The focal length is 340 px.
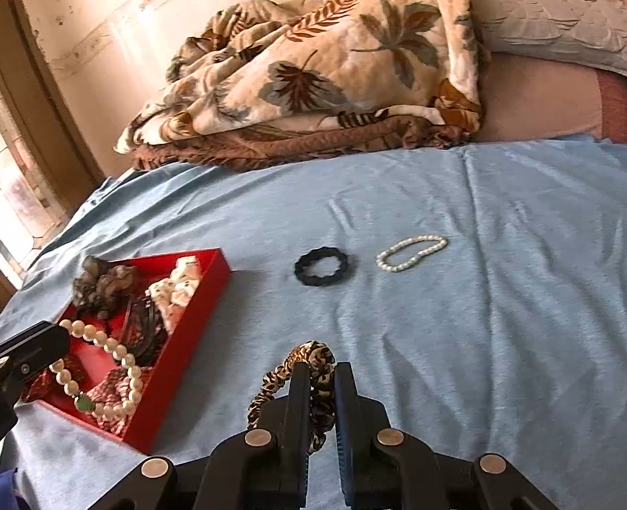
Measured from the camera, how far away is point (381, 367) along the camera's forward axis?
0.800 feet

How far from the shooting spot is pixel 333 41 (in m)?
0.45

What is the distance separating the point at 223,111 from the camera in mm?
562

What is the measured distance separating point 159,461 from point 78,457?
0.30 meters

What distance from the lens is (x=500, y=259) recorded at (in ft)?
0.95

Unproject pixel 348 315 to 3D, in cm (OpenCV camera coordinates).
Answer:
(3.2, 5.4, 29.5)

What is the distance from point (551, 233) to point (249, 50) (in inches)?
23.96

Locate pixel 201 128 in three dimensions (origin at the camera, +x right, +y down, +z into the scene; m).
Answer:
(-0.220, -0.254, 0.602)

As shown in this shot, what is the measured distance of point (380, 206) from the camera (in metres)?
0.41

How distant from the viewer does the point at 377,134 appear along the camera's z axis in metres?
0.53

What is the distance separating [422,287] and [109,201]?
73.1cm

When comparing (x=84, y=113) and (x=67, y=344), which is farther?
(x=84, y=113)

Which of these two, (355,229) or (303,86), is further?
(303,86)

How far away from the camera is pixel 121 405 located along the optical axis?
226 mm

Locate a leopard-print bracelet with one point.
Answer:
[306,356]

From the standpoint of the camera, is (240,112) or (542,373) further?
(240,112)

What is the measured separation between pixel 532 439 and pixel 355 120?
0.51m

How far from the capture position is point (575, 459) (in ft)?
0.44
